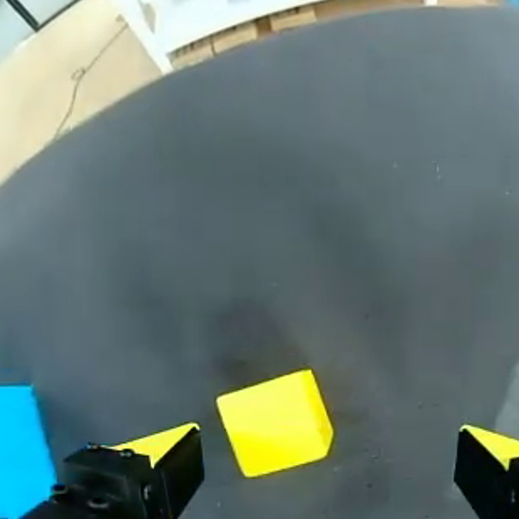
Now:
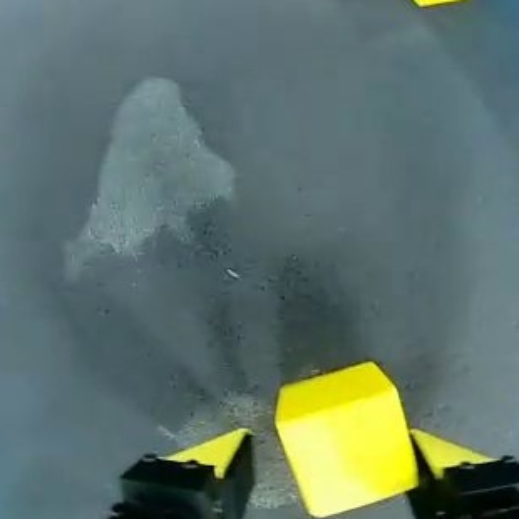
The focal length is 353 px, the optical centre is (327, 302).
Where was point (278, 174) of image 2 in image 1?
out of view
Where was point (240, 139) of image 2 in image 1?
out of view
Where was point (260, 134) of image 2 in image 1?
out of view
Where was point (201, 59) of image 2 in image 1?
out of view
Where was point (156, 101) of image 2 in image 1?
out of view
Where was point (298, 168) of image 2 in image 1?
out of view
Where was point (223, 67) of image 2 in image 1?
out of view
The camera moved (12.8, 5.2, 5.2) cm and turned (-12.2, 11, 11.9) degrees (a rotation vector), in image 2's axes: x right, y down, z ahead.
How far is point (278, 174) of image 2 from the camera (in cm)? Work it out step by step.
In image 1: out of view, so can't triangulate
Estimated depth ≈ 10.4 cm
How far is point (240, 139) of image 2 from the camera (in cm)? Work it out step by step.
In image 1: out of view, so can't triangulate
Estimated depth ≈ 10.2 cm
